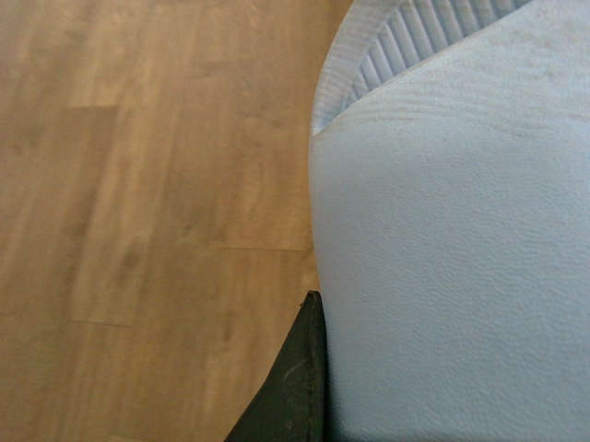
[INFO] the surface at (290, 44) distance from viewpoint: 55.9cm.
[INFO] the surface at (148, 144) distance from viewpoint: 55.4cm.
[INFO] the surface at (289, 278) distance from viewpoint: 44.7cm.
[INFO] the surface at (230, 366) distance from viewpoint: 43.2cm.
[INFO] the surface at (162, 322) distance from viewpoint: 46.5cm.
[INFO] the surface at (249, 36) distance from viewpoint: 58.3cm.
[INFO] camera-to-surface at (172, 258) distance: 48.7cm.
